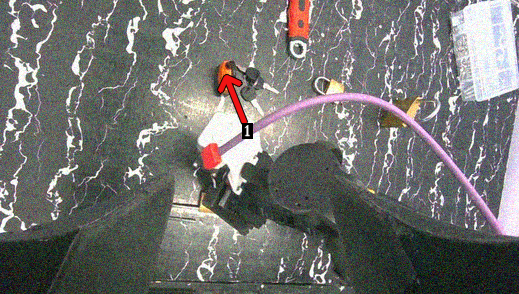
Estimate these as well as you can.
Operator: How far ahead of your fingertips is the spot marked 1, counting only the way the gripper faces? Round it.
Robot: 0.23 metres
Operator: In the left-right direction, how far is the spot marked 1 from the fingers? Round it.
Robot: Left: 0.04 metres
